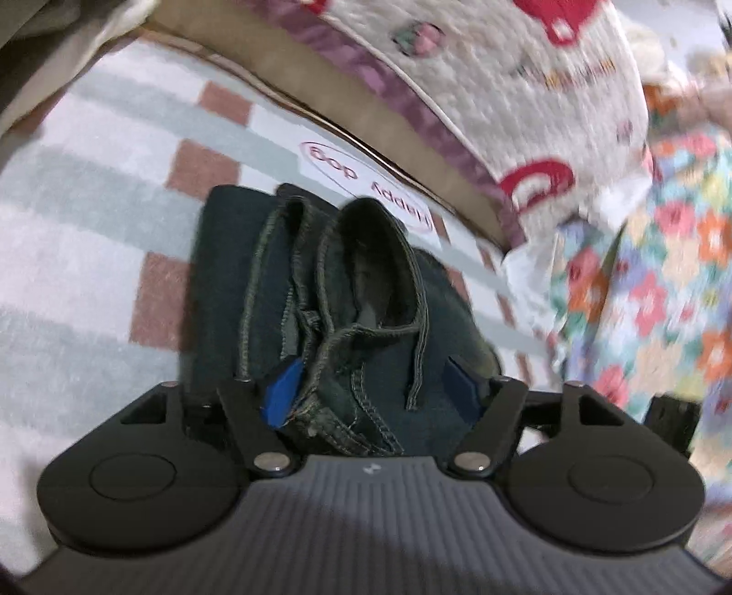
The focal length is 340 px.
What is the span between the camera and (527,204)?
0.737 m

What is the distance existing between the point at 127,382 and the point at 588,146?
86.3 centimetres

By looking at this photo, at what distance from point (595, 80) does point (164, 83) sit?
28.36 inches

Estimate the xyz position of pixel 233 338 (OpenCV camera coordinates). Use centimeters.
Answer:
(-8.0, 2.9, 18.9)

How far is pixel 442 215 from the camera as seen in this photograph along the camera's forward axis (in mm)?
664

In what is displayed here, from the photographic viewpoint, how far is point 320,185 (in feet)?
1.277

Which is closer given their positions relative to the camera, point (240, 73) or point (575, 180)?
point (240, 73)

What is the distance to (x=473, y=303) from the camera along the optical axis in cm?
56.6

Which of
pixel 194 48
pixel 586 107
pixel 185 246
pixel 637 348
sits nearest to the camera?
pixel 185 246

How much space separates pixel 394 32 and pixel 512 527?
52.3 centimetres

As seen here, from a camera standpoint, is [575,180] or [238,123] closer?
[238,123]

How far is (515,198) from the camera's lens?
71.3 centimetres

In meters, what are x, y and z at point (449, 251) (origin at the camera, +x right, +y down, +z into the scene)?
(0.140, -0.068, 0.591)

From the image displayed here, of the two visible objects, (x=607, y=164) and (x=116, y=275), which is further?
(x=607, y=164)

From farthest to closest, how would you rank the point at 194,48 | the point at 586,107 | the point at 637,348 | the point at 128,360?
the point at 637,348 → the point at 586,107 → the point at 194,48 → the point at 128,360

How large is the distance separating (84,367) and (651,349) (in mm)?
1087

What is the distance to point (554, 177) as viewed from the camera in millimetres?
676

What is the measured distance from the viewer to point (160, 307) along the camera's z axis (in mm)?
190

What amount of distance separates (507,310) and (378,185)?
0.400 m

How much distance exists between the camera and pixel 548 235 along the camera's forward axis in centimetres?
84.7

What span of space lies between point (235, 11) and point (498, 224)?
72.1cm

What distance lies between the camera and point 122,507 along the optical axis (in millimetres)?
39

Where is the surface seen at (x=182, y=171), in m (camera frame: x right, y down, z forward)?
(-0.158, -0.099, 0.247)
